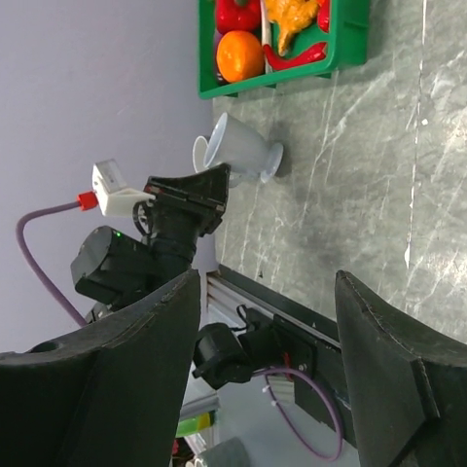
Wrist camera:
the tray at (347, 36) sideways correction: 7.4 centimetres right
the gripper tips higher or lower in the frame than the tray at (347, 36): lower
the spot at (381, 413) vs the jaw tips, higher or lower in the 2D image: lower
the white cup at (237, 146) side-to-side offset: 6.0 centimetres left
